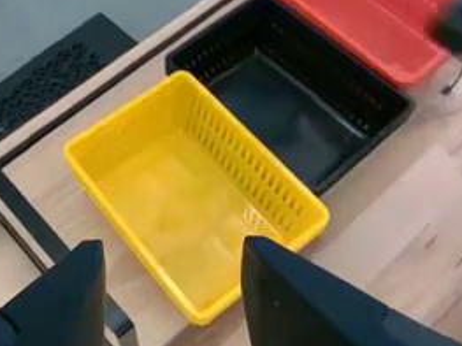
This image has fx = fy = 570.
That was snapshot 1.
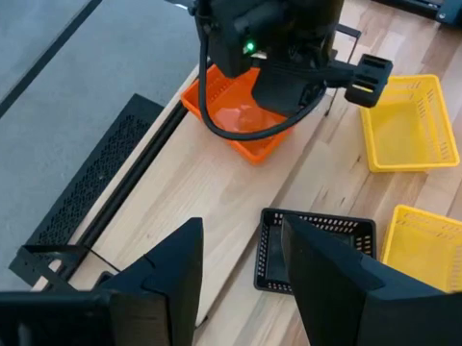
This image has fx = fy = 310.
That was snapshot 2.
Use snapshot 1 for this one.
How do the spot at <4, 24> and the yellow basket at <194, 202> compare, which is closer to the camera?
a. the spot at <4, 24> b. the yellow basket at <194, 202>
b
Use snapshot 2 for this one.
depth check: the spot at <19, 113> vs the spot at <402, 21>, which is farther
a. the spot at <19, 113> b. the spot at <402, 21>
a
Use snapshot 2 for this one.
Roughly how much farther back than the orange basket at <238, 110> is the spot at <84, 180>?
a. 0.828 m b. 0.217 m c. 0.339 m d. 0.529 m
c
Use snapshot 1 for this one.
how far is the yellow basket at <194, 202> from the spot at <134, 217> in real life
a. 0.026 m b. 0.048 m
b
